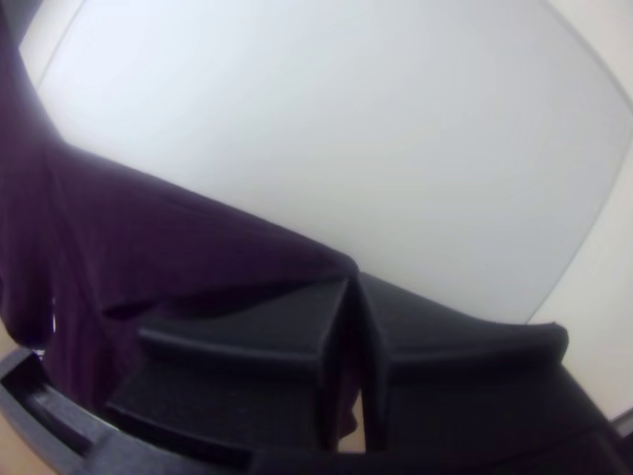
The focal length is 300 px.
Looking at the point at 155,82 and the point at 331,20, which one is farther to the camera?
the point at 155,82

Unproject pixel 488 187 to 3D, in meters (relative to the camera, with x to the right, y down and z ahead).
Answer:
(0.376, -0.103, 0.582)

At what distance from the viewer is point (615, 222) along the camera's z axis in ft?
1.797

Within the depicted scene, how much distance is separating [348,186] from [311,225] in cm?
11.7

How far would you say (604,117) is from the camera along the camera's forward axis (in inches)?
18.86

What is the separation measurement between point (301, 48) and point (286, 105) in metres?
0.132

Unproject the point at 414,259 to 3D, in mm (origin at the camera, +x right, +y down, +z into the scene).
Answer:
(216, 53, 648)

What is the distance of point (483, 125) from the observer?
545 mm

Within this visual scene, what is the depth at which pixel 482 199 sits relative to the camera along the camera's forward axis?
0.591 m

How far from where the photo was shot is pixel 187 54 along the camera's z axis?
58.3 centimetres

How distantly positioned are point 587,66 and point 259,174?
901 mm

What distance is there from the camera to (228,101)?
0.602 m

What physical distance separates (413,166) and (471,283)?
317 mm

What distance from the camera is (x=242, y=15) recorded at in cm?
54.4

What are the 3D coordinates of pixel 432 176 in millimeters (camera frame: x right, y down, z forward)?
(243, -126, 591)

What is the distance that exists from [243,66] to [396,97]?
0.341 meters

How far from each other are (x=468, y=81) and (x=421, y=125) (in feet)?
0.497

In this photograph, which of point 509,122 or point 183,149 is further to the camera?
point 183,149

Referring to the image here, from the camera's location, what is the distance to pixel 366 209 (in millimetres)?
629

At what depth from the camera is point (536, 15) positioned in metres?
0.439
